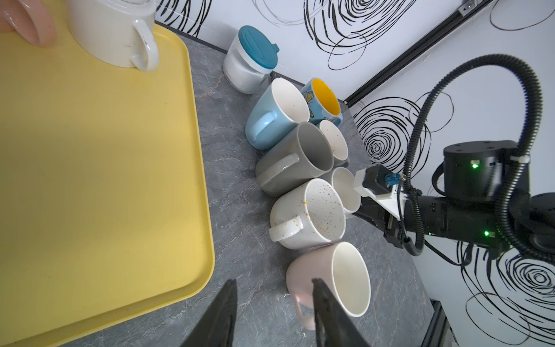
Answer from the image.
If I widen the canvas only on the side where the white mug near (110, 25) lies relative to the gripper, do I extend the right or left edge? left
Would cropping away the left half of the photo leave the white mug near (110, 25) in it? no
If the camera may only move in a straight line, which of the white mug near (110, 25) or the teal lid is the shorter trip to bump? the white mug
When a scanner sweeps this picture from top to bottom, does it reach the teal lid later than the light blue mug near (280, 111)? no
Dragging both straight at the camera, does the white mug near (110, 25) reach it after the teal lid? no
